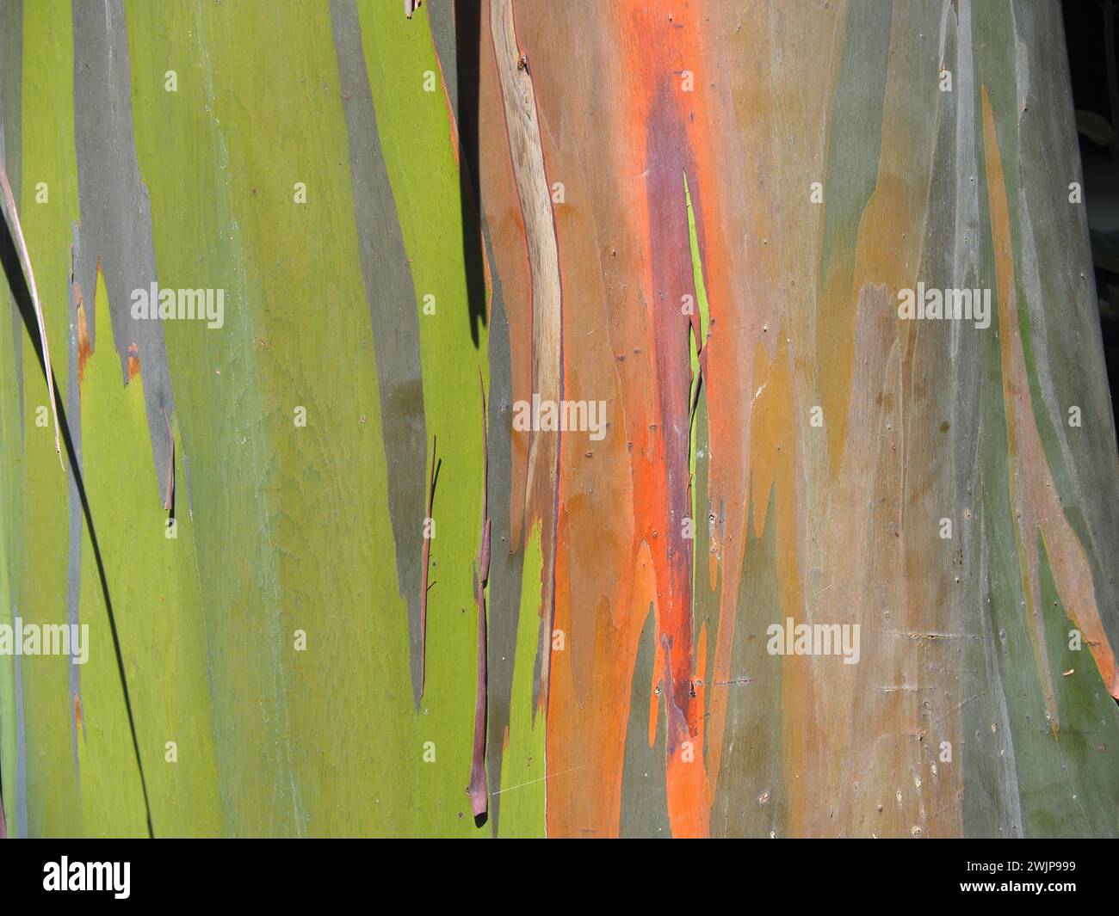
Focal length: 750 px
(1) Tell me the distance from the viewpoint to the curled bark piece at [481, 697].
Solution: 37.6 centimetres
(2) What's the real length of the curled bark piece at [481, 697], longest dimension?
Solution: 22.0 centimetres
